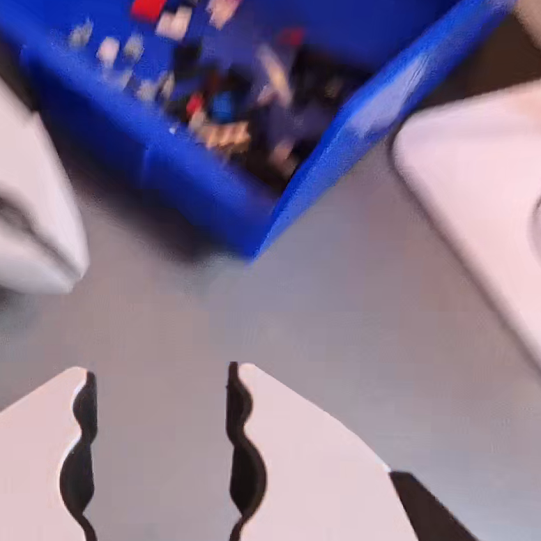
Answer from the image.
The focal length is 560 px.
Is it the case that point (509, 96) lies farther from the camera than point (233, 245)?
1) Yes
2) No
1) Yes

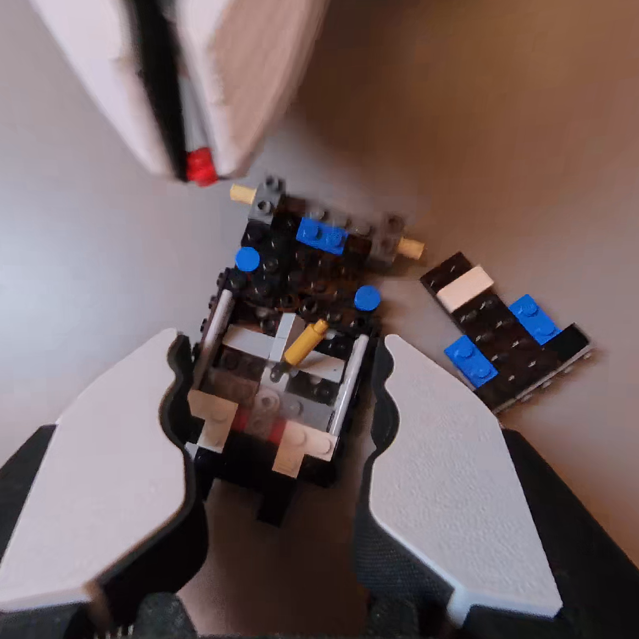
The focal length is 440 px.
Is it the case that point (473, 182) lies farther from the camera than point (66, 517)?
1) No
2) Yes
2) Yes

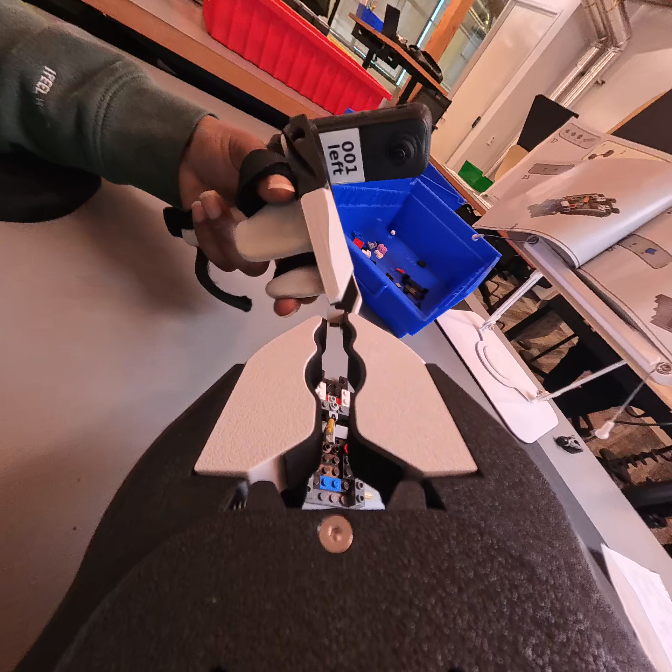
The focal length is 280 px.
Is it the case that point (637, 265) lies farther from the camera than point (404, 19)?
1) Yes
2) No
2) No

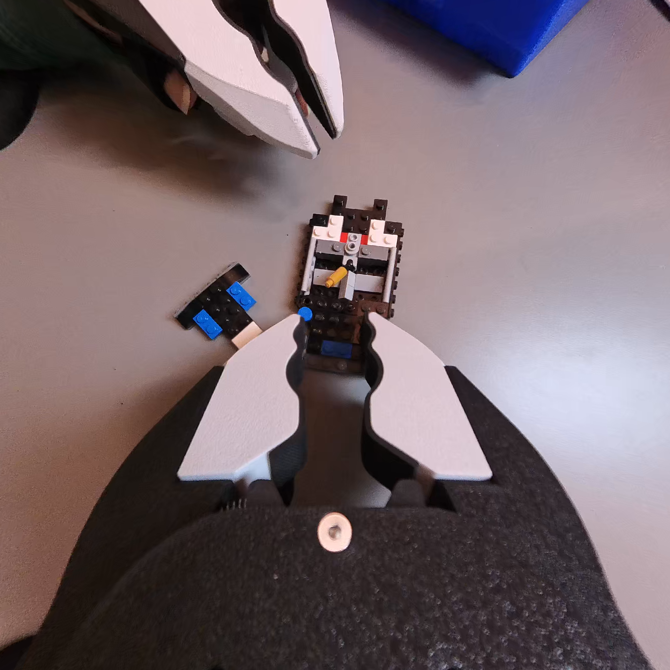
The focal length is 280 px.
Is it the case that point (311, 443) lies farther from the camera than point (404, 15)?
1) Yes
2) No
2) No

